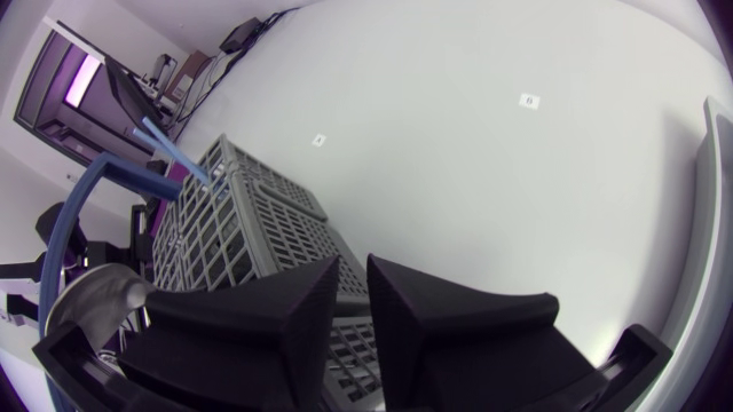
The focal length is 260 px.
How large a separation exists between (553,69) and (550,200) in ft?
0.450

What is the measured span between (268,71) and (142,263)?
1.497ft

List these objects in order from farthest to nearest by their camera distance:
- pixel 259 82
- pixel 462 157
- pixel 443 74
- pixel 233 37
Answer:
pixel 233 37 > pixel 259 82 > pixel 443 74 > pixel 462 157

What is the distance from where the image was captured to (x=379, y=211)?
0.227m

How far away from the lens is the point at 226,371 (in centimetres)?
3.2

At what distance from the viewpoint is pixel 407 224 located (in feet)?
0.682

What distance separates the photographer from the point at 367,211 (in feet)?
0.768

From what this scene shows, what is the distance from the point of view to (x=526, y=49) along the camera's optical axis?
0.198 m

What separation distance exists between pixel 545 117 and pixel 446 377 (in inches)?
8.69

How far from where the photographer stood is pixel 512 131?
18.5 centimetres

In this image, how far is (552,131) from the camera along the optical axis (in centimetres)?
16.4

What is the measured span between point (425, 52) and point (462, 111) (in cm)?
10.9

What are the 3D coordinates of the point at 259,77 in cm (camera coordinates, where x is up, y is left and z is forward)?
(26.4, 22.0, 52.3)

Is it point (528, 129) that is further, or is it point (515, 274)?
point (528, 129)

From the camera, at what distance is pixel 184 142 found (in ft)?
2.308

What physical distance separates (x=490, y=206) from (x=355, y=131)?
165 mm

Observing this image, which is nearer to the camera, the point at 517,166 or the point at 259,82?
the point at 517,166

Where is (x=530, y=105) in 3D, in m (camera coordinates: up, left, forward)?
(0.076, -0.152, 0.181)

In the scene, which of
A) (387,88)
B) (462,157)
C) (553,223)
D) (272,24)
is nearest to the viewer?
(553,223)

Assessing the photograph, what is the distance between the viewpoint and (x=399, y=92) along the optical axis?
0.880 ft

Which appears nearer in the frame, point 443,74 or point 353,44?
point 443,74

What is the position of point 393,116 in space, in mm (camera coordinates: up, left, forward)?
(79, -39, 260)

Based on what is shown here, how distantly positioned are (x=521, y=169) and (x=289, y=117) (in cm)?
31.6
